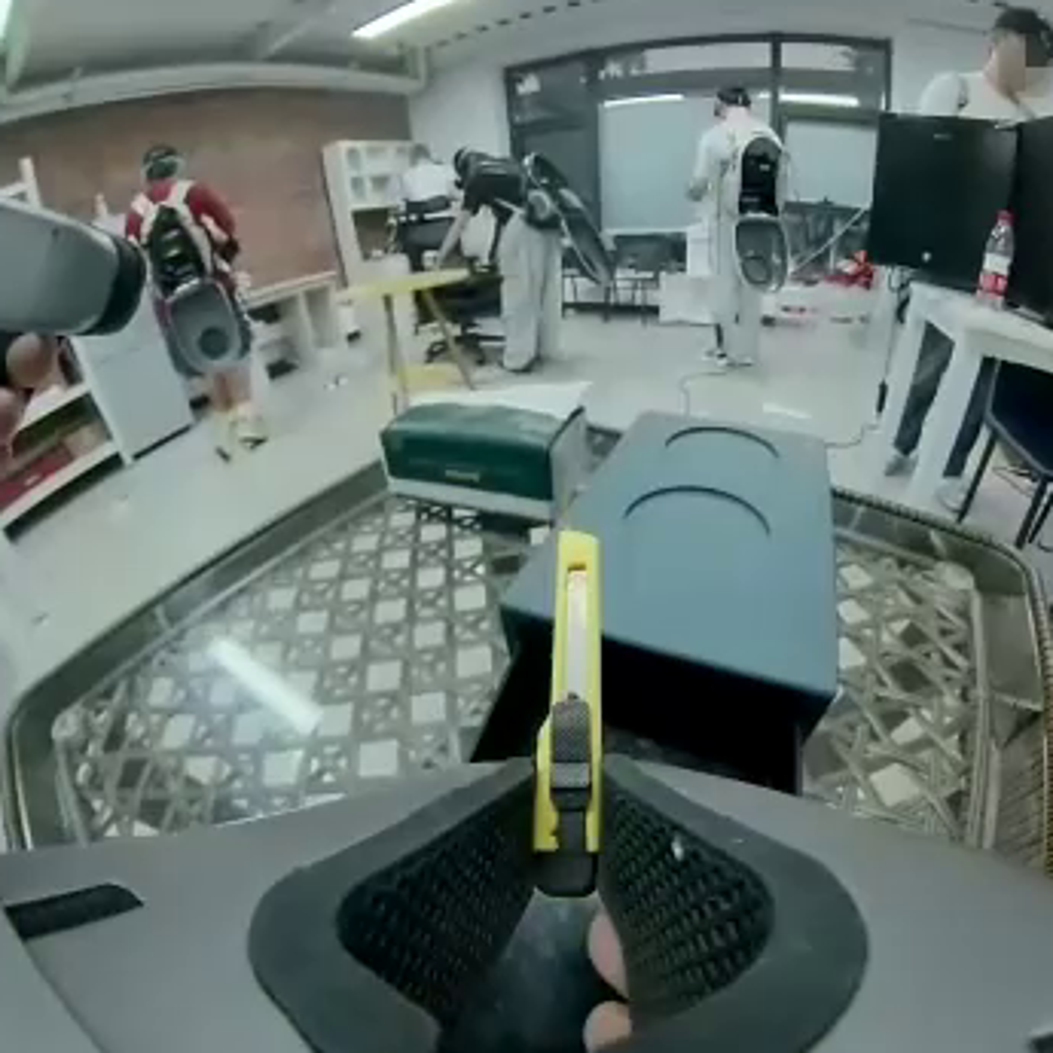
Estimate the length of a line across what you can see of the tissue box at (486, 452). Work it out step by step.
Real size ≈ 10.7 cm
Endpoints: (486, 389), (486, 514)
Size in the image = 514 - 389 = 125 px
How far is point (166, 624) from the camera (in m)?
0.313
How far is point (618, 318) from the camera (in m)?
3.910
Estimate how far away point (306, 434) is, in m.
2.331
